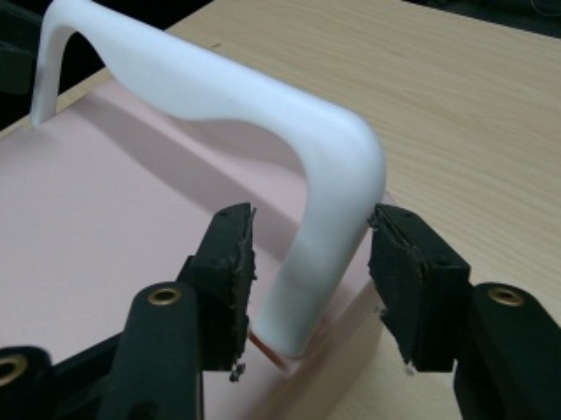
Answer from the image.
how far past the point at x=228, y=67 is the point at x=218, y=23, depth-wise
Around 17.2 in, I think.
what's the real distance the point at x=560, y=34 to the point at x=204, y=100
Best guess: 70.2 in.
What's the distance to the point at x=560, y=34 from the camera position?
That's 55.8 in.
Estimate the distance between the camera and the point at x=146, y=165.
7.2 in, roughly.
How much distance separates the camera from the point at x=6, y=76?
It's 7.2 in away.
